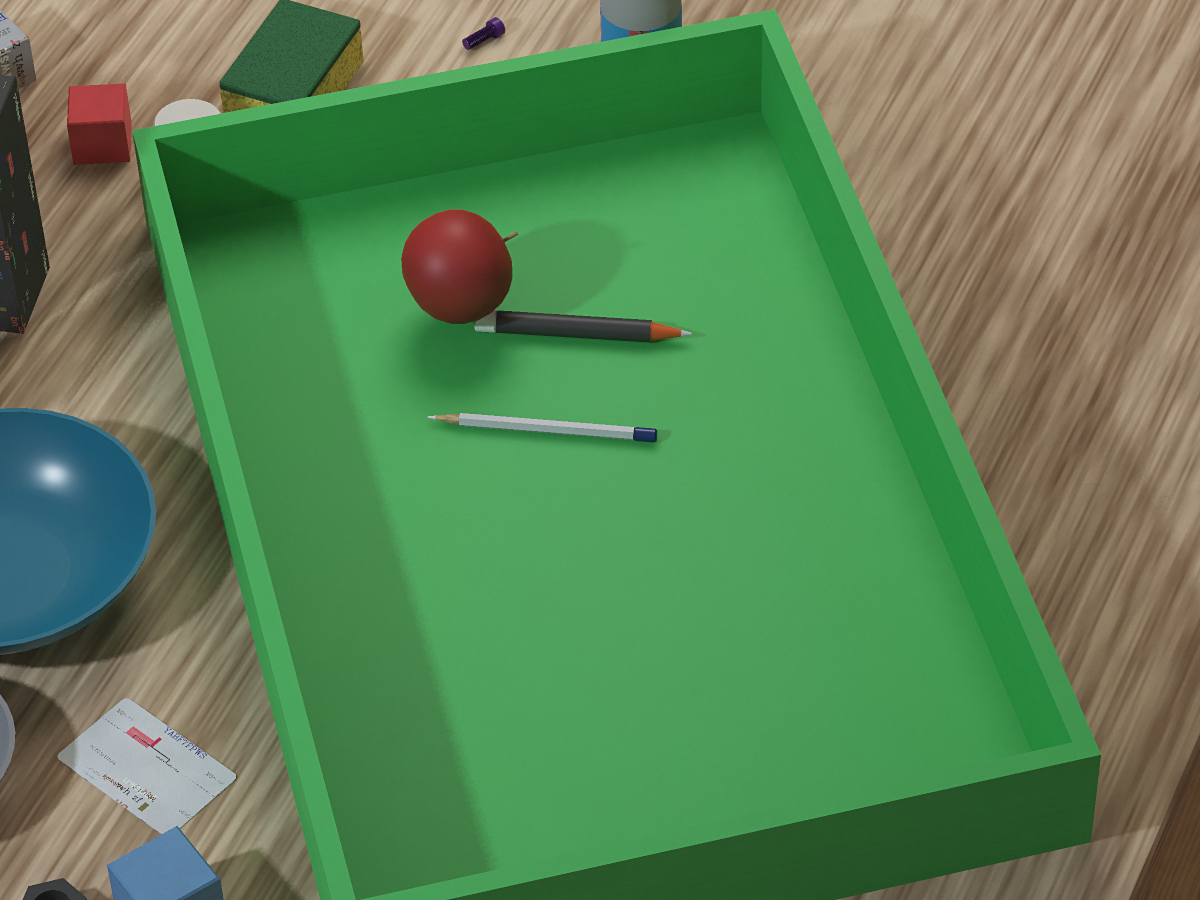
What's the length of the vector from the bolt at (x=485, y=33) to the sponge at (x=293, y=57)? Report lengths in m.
0.13 meters

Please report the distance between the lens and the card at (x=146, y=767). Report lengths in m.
2.11 meters

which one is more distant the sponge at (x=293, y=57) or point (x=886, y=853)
the sponge at (x=293, y=57)

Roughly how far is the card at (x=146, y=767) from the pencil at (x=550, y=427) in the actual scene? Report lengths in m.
0.32 meters

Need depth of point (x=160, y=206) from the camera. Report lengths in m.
2.29 meters

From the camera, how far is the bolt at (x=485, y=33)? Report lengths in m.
2.49 meters

